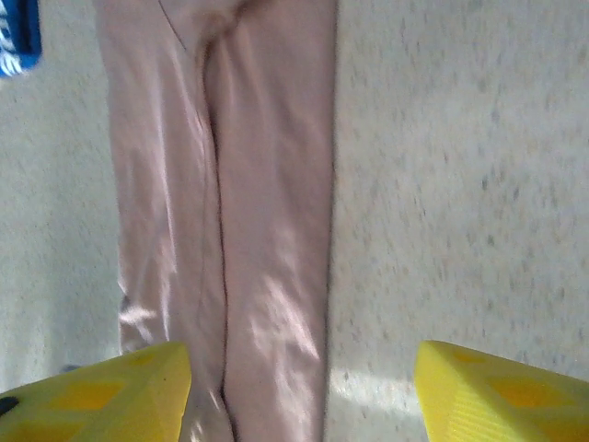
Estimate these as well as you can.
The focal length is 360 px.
**What translation of the gripper, in its own frame, lands the fingertips on the pink cloth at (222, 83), in millimetres? Tell me briefly.**
It needs 59 mm left, 48 mm up and 226 mm forward.

